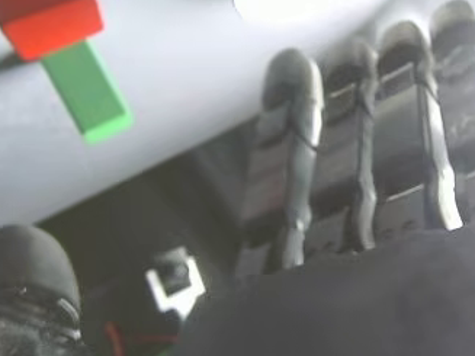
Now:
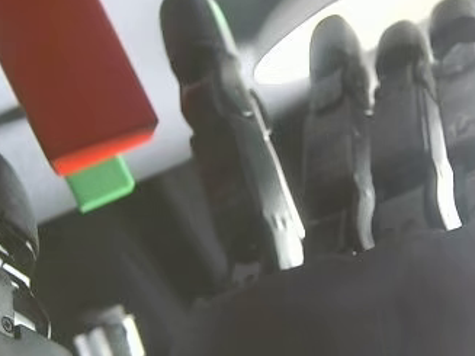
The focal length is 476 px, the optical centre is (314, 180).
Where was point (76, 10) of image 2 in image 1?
out of view
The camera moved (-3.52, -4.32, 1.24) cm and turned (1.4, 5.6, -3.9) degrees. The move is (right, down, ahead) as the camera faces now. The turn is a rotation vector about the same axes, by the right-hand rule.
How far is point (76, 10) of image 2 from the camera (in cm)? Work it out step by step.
In image 1: out of view, so can't triangulate
Depth by eye ≈ 12.2 cm
